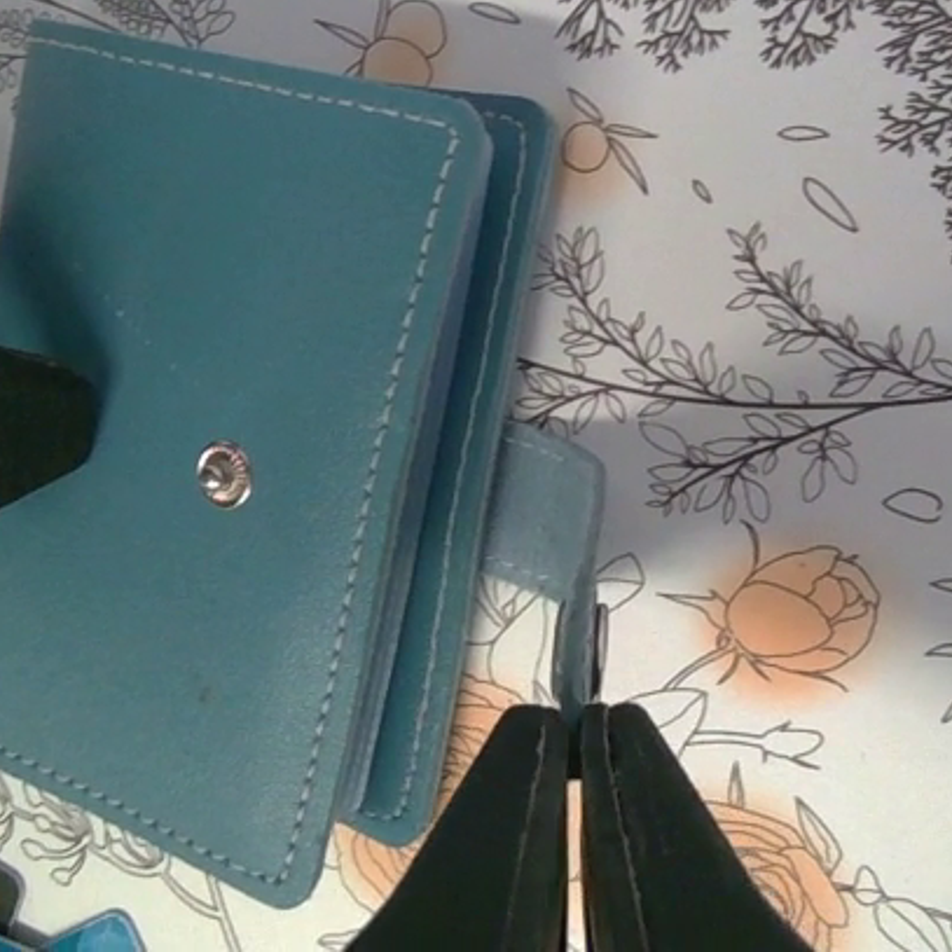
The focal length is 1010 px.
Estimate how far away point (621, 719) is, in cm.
8.7
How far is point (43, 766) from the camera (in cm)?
14.0
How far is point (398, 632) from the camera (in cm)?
13.0
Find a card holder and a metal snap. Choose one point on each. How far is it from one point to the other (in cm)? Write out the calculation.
Card holder: pixel (270, 228), depth ≈ 12.4 cm
Metal snap: pixel (223, 471), depth ≈ 12.9 cm
Offset in the image plane ≈ 3.1 cm
Depth offset = 12.9 − 12.4 = 0.5 cm
Straight-line distance = √(offset in the image plane² + depth offset²) = √(3.1² + 0.5²) = 3.1 cm
